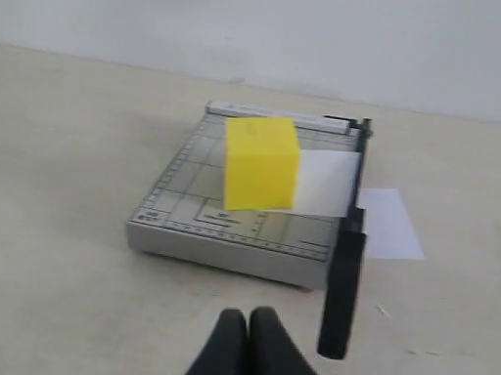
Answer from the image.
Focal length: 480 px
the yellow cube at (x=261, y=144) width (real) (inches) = 2.4
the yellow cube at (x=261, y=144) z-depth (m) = 0.404
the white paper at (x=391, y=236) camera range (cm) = 46.7
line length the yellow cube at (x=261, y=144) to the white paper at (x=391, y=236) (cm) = 16.3
